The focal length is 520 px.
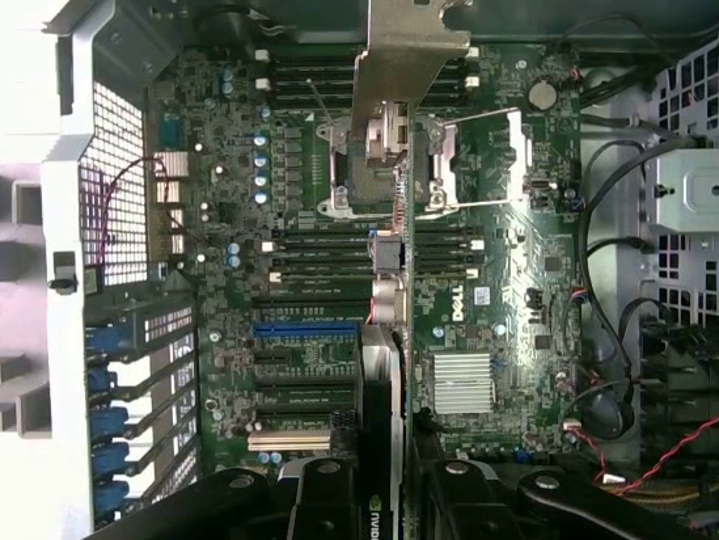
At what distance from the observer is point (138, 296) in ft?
1.03

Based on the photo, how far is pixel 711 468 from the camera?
1.000 ft

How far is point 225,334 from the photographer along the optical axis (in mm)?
382

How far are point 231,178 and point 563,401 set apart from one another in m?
0.30

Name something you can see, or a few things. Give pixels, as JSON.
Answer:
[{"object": "gpu", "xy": [387, 291]}]

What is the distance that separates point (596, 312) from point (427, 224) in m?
0.14

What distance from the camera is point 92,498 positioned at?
9.20 inches

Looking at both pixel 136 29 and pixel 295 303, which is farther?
pixel 295 303

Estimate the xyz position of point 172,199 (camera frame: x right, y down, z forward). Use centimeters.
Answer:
(-12.7, -4.7, 34.9)

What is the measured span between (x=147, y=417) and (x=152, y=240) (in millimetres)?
120

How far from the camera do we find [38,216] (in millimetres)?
365

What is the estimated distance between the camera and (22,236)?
15.42 inches

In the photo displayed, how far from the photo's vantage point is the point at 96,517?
23.7cm

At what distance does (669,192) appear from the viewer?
298 mm

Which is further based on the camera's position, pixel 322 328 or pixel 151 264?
pixel 322 328

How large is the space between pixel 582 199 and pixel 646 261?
7.7cm

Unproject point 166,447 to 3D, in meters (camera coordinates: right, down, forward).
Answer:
(-0.120, 0.110, 0.318)

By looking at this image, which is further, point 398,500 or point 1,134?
point 1,134
